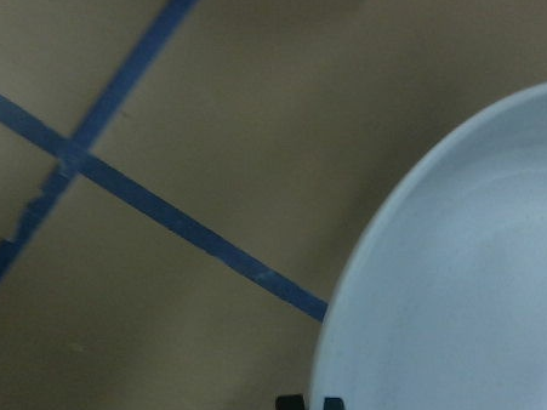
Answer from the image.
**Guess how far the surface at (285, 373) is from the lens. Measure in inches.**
Somewhere near 10.0 in.

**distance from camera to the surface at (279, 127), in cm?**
23.9 cm, roughly.

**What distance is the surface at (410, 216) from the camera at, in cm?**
Maybe 20.6 cm.

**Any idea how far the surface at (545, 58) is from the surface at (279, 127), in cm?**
Roughly 12.7 cm.

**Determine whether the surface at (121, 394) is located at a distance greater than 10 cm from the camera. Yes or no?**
Yes.

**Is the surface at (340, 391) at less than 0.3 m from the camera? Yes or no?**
Yes.

